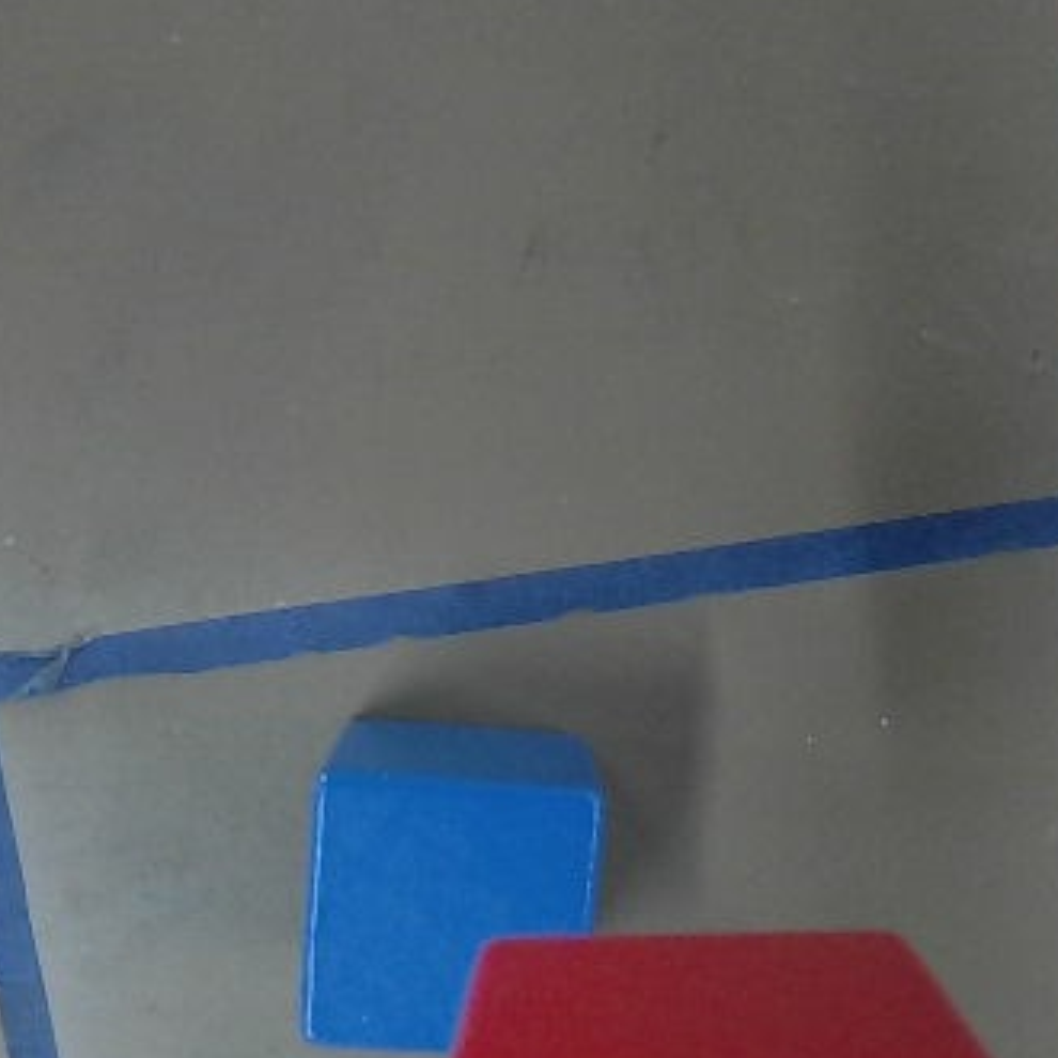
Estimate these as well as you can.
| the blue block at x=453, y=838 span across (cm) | 4.8 |
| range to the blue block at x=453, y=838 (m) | 0.253 |
